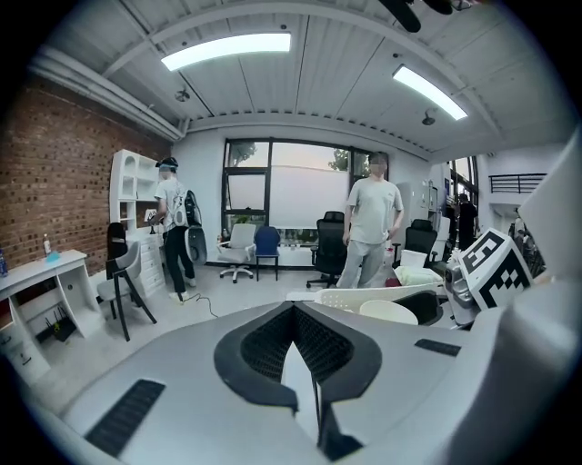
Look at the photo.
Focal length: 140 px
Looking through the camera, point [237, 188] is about 256.9 centimeters away.
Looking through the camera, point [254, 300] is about 157.3 centimeters away.
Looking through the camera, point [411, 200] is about 198.6 centimeters away.
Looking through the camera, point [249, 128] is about 204.9 centimeters away.
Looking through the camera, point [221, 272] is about 220.9 centimeters away.
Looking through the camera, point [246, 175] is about 252.1 centimeters away.
